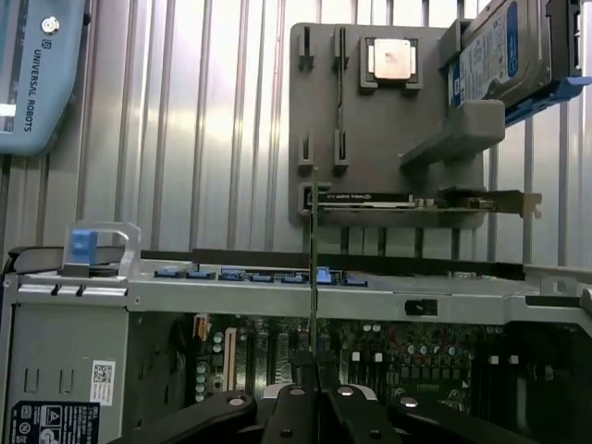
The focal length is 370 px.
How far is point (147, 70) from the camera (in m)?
0.385
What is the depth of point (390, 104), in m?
0.385
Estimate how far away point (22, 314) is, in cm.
21.0
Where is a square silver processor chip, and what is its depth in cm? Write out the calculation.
Pixel: (391, 60)
Opposite edges: (369, 59), (412, 59)
Size in the image = 412 - 369 = 43 px
Actual size: about 4.4 cm
Depth = focal length * actual size / size in the image = 370 * 4.4 / 43 = 37.9 cm
